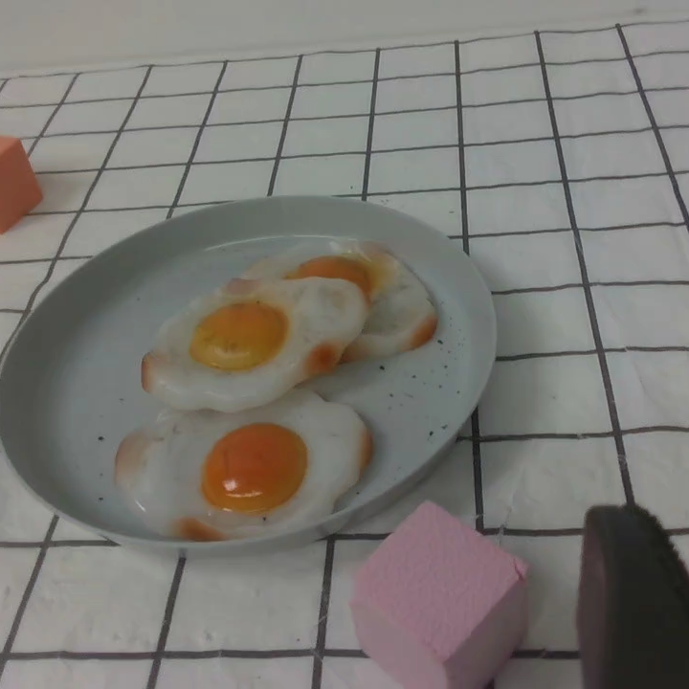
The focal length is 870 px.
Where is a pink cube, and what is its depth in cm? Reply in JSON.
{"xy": [440, 594], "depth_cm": 22.2}
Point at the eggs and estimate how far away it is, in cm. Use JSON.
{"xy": [244, 340], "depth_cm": 32.5}
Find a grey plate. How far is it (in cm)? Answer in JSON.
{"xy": [62, 382], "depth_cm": 34.3}
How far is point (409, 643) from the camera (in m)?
0.22
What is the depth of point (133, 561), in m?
0.28
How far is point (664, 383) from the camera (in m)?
0.31
